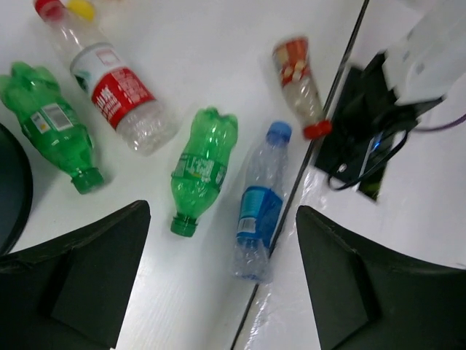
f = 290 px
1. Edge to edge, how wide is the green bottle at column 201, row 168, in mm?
Roughly 60 millimeters.
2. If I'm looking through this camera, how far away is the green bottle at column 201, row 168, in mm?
Somewhere near 331 millimeters.
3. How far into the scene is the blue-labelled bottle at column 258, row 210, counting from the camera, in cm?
About 32.5 centimeters.
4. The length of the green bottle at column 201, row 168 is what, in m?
About 0.154 meters, I think.
